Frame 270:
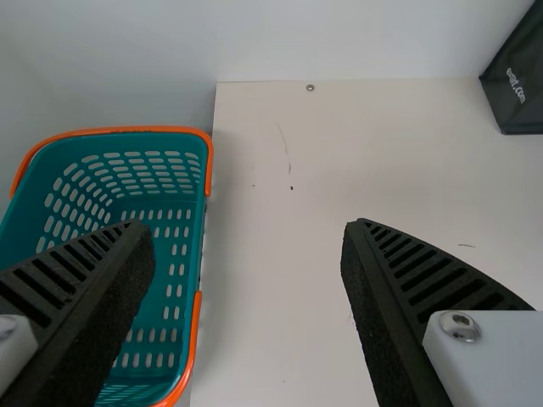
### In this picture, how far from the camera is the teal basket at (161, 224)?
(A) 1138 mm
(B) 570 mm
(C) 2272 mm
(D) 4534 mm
B

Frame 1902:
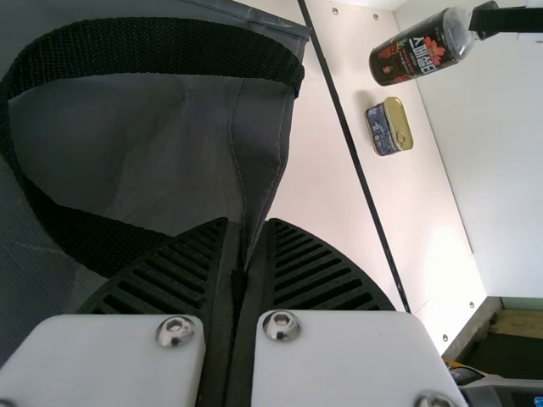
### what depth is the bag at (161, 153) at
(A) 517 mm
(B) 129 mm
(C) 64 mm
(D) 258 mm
D

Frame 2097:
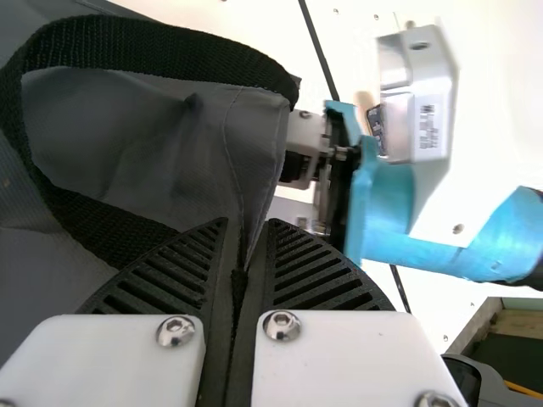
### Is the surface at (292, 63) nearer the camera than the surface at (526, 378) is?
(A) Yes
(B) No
A

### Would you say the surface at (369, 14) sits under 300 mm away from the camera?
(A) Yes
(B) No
B

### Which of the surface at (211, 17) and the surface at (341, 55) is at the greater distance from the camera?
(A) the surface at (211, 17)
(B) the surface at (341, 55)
B

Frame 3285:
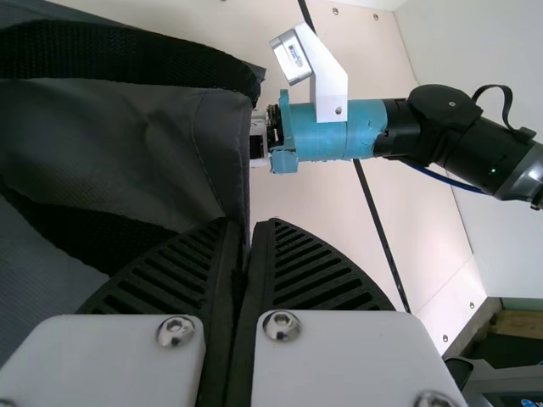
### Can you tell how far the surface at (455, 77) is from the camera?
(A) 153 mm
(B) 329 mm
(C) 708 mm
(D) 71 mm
C

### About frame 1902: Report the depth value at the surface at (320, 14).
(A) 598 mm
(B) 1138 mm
A

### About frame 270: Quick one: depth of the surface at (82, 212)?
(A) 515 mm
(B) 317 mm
A

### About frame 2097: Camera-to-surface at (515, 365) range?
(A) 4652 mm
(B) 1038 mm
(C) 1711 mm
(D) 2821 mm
C

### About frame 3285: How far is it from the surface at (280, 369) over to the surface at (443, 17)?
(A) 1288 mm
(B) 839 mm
B

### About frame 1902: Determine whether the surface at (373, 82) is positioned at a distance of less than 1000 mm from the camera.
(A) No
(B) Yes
B

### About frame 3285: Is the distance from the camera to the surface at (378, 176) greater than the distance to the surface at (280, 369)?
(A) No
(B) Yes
B

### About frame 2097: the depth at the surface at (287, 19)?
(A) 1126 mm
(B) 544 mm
B

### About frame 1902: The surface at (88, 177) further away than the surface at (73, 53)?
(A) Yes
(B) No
A

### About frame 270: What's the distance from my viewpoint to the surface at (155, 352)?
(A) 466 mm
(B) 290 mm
A

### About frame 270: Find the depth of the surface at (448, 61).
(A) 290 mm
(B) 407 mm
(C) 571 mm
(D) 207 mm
C

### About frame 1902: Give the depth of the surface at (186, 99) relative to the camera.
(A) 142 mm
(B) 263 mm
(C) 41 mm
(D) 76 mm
B

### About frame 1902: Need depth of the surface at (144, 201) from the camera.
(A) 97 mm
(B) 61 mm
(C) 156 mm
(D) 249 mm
D

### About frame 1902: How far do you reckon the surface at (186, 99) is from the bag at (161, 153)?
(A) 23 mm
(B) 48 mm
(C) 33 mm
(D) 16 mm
B

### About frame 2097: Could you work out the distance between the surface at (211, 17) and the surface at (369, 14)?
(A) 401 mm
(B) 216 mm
A

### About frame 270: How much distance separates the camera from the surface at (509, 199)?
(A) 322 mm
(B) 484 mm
B

